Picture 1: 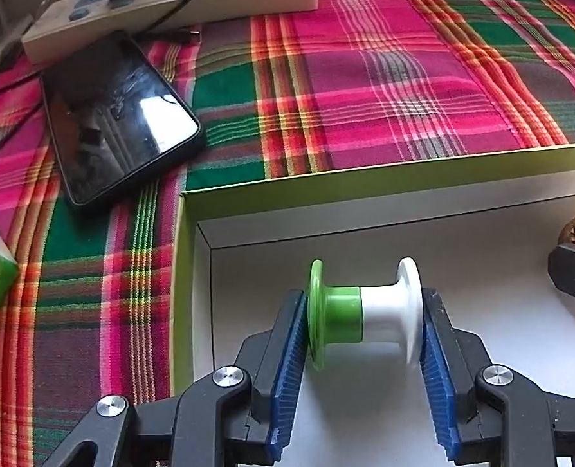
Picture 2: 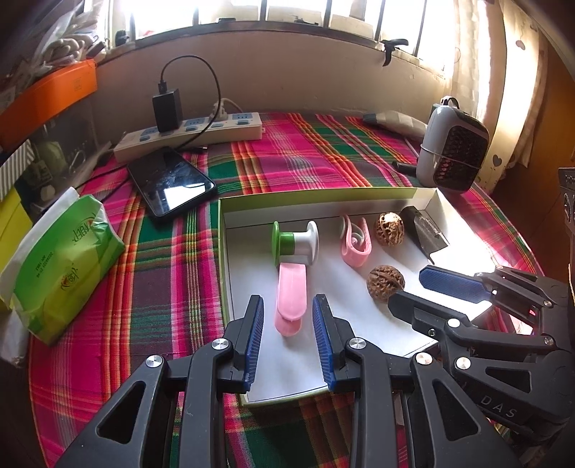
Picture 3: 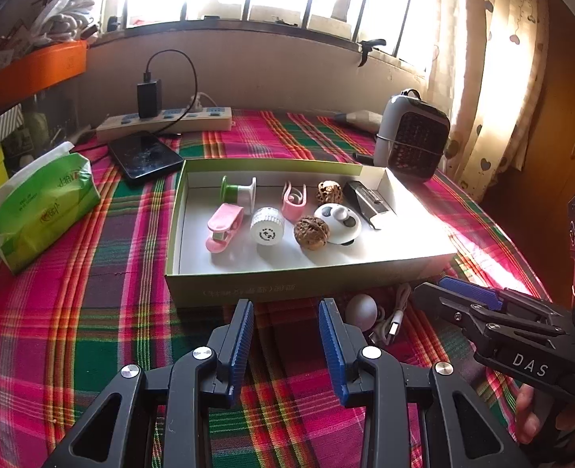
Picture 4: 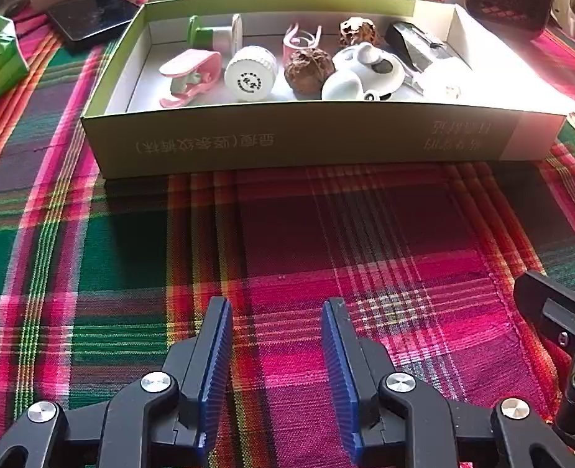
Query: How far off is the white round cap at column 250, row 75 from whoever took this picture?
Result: ~189 mm
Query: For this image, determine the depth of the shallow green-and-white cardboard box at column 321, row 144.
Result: ~162 mm
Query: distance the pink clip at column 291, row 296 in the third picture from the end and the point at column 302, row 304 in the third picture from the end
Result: ~8 mm
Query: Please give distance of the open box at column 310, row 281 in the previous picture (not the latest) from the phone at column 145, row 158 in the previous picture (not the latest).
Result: ~267 mm
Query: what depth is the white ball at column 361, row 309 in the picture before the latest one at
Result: ~151 mm
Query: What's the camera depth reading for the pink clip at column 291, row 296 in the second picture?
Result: ~132 mm
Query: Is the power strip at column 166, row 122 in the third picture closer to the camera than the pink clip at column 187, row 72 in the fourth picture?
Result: no
